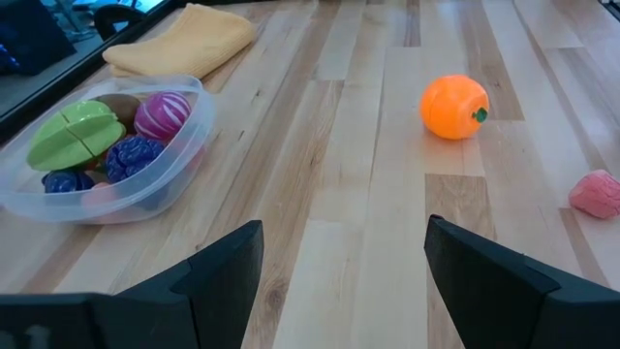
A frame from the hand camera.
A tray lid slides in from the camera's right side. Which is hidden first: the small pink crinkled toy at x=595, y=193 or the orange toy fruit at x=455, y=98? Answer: the small pink crinkled toy
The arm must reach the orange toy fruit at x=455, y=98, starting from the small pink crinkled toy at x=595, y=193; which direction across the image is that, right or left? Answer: left
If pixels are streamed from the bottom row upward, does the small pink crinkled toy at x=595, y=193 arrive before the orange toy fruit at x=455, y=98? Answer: yes
